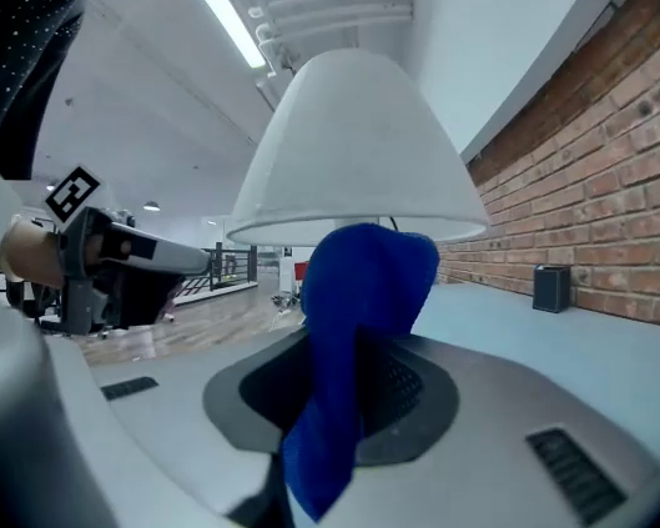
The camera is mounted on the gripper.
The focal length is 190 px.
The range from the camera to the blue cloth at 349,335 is 97 mm.
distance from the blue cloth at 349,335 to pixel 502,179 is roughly 1007 mm
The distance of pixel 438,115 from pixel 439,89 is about 167 mm.
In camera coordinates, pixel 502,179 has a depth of 612 mm.
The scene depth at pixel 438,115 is 859 mm.
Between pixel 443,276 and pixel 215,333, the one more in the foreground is pixel 443,276.
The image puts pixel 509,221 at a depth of 617 mm.
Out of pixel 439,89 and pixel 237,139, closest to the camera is pixel 439,89.
